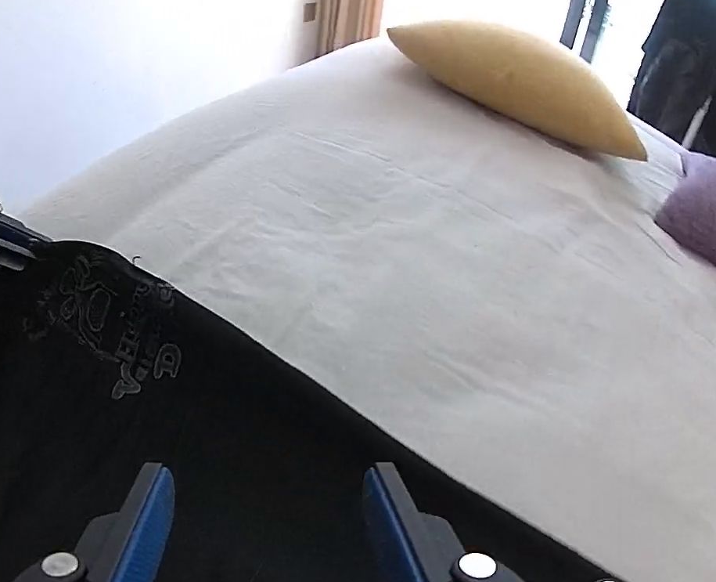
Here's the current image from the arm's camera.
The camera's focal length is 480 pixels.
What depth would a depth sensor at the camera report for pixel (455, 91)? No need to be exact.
72 cm.

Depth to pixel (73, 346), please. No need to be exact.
24 cm.

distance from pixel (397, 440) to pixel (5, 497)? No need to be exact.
22 cm.

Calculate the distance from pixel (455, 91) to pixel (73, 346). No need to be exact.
68 cm.

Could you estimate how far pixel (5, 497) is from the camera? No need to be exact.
18 cm.

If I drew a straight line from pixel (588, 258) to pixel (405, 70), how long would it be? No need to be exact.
45 cm.

